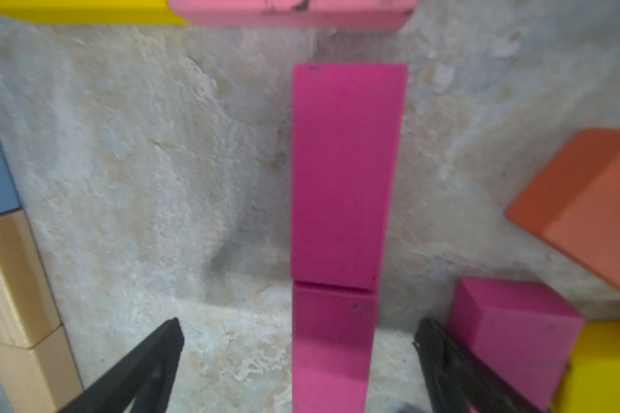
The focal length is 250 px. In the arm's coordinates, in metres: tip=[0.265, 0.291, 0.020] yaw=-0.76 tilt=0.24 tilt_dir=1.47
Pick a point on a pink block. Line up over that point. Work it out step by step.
Pink block: at (291, 0)
Spot straight below the gripper: (306, 334)
Error right in the image ≈ -0.003 m
Error up in the image ≈ 0.101 m
Image right, in the arm's axes = (cos(yaw), sin(yaw)) = (cos(-0.76), sin(-0.76)) = (0.725, -0.689)
Image up, in the arm's axes = (-sin(yaw), cos(yaw)) = (0.689, 0.725)
Move = error right × image right + error up × image up = -0.003 × (0.725, -0.689) + 0.101 × (0.689, 0.725) = (0.067, 0.075) m
Goal = tip + move = (0.265, 0.291) + (0.067, 0.075) = (0.332, 0.366) m
Length of the move = √(0.067² + 0.075²) = 0.101 m
Already lined up (within 0.02 m)? 0.101 ≥ 0.02, so no
